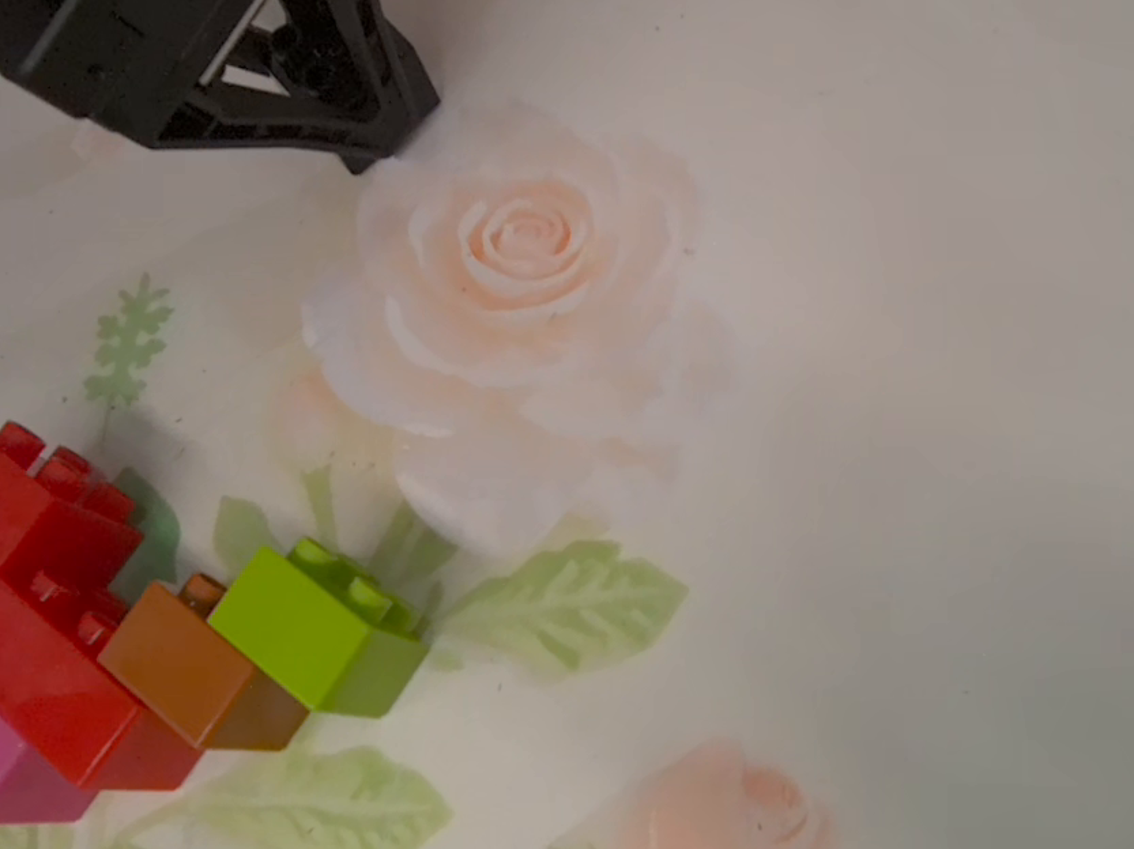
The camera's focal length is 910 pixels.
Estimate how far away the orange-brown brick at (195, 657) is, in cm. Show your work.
Physical span ≈ 4.4 cm
Opposite edges: (135, 603), (289, 741)
Apparent span = √((289 − 135)² + (741 − 603)²) = 207 px
Depth = focal length × physical span / apparent span = 910 × 4.4 / 207 = 19.3 cm
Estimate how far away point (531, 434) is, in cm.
23.0
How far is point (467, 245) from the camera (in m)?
0.246
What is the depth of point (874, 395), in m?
0.222
